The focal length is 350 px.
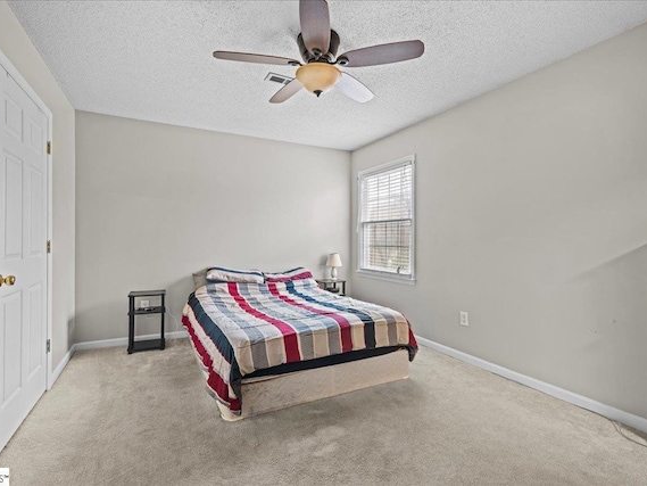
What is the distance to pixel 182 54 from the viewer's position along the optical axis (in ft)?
8.48

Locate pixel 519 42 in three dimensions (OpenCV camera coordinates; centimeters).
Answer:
(136, -140, 246)

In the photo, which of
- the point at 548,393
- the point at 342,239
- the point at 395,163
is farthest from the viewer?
the point at 342,239

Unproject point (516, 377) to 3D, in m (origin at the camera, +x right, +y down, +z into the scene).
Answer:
(1.64, 1.14, 2.99)

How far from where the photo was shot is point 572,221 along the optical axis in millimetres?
2635

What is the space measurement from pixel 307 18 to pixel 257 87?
1.53m

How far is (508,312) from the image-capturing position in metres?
3.08

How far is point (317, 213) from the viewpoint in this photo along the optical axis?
5.05m

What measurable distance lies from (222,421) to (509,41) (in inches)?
127

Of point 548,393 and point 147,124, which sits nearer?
point 548,393

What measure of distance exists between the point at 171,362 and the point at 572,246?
11.8 feet

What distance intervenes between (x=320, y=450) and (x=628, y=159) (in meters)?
2.70

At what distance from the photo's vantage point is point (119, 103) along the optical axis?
349 cm

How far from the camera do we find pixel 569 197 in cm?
265

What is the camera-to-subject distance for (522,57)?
8.69ft

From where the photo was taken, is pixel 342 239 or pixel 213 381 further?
pixel 342 239

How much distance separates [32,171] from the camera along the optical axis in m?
2.40

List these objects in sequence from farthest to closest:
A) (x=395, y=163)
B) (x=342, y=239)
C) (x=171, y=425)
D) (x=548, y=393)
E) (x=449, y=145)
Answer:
(x=342, y=239) > (x=395, y=163) > (x=449, y=145) > (x=548, y=393) > (x=171, y=425)

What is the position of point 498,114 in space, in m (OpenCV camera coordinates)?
(1.57, -1.16, 3.16)

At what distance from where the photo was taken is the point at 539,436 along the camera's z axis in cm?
215

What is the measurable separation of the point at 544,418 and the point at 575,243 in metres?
1.27

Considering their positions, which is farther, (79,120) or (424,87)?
(79,120)

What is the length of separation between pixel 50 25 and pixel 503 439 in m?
3.89
